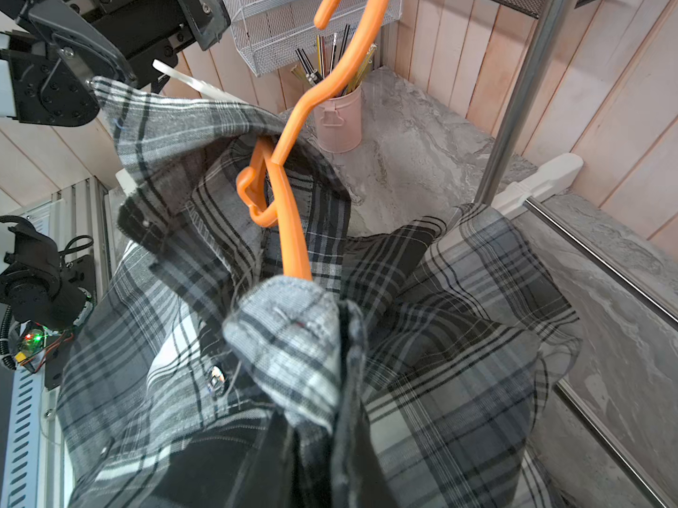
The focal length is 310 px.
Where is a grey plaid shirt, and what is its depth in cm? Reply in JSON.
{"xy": [399, 401], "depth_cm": 21.6}
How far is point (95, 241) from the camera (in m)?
0.575
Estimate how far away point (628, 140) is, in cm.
43.5
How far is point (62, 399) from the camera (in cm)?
23.6
